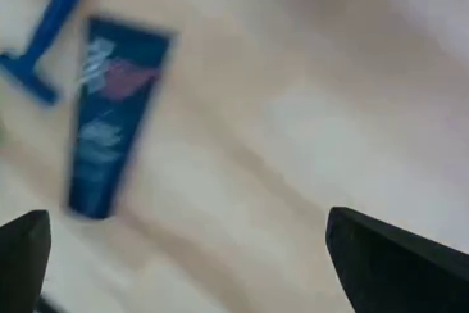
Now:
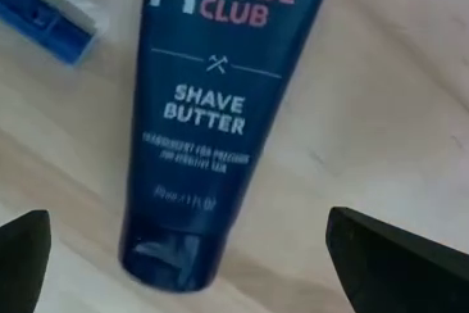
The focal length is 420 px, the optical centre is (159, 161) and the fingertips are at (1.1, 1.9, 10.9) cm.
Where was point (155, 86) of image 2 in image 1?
[84, 119]
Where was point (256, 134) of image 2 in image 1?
[126, 143]
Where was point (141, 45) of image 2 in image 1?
[80, 98]
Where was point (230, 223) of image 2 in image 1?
[116, 186]
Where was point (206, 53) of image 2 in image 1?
[105, 106]
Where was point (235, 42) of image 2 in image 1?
[117, 102]
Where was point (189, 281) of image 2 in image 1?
[97, 214]
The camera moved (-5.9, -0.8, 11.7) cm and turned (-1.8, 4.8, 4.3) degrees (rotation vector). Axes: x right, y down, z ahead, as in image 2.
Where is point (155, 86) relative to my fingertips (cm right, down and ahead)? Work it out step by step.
Match in image 1: (84, 119)
Lens distortion: small
Without the rotation = (84, 119) rotated by (1.8, -4.8, -4.3) degrees = (43, 112)
Parallax in x = 43 - 155 = -112 px
Pixels from centre = 43 - 159 = -116 px
Depth = (focal length * move right - pixels from centre * move ahead) / parallax = (420 * (-5.9) - (-116) * 11.7) / (-112) = (-2478 - (-1357.2)) / (-112) = -1120.8 / (-112) = 10.0 cm
Right of the camera = (x - centre x) * depth / focal length = (155 - 159) * 10.0 / 420 = -0.1 cm
Down from the camera = (y - centre y) * depth / focal length = (86 - 161) * 10.0 / 420 = -1.8 cm
Offset = (right, down, depth) - fingertips = (-0.1, -1.8, 10.0) - (1.1, 1.9, 10.9) = (-1.2, -3.7, -0.9) cm
Is that point where the fingertips would close? no
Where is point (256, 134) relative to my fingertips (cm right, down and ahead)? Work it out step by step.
Match in image 1: (126, 143)
Lens distortion: small
Without the rotation = (126, 143) rotated by (1.8, -4.8, -4.3) degrees = (88, 133)
Parallax in x = 88 - 256 = -168 px
Pixels from centre = 88 - 159 = -71 px
Depth = (focal length * move right - pixels from centre * move ahead) / parallax = (420 * (-5.9) - (-71) * 11.7) / (-168) = (-2478 - (-830.7)) / (-168) = -1647.3 / (-168) = 9.8 cm
Right of the camera = (x - centre x) * depth / focal length = (256 - 159) * 9.8 / 420 = 2.3 cm
Down from the camera = (y - centre y) * depth / focal length = (134 - 161) * 9.8 / 420 = -0.6 cm
Offset = (right, down, depth) - fingertips = (2.3, -0.6, 9.8) - (1.1, 1.9, 10.9) = (1.2, -2.5, -1.1) cm
Is that point where the fingertips would close? no
